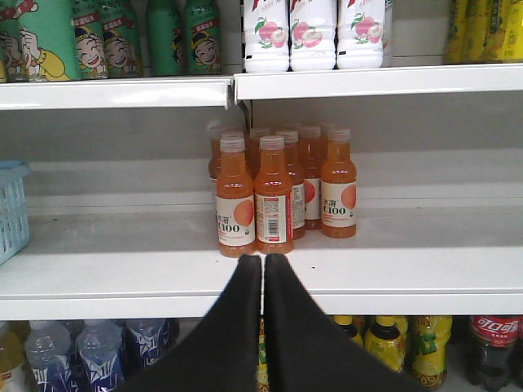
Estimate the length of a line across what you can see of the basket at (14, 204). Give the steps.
Physical span ≈ 16.1 cm
Endpoints: (14, 161), (14, 254)
Apparent span = 254 - 161 = 93 px
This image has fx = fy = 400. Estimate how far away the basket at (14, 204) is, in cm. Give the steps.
Depth = focal length × physical span / apparent span = 400 × 16.1 / 93 = 69.2 cm
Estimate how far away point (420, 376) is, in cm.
75.6
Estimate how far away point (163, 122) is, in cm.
85.0
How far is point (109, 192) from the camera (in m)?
0.89
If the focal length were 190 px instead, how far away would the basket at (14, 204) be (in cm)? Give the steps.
Depth = focal length × physical span / apparent span = 190 × 16.1 / 93 = 32.9 cm
